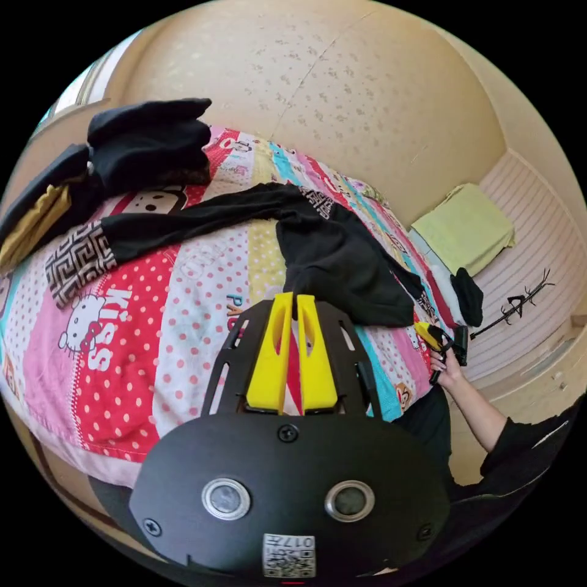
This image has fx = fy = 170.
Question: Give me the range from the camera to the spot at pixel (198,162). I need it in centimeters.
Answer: 27 cm

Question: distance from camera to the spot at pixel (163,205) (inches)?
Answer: 10 in

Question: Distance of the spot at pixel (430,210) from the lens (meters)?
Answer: 1.55 m

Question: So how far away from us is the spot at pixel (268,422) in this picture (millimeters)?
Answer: 49 mm

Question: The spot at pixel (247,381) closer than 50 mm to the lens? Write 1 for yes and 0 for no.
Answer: 0

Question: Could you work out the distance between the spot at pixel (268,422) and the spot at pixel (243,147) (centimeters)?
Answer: 102 cm

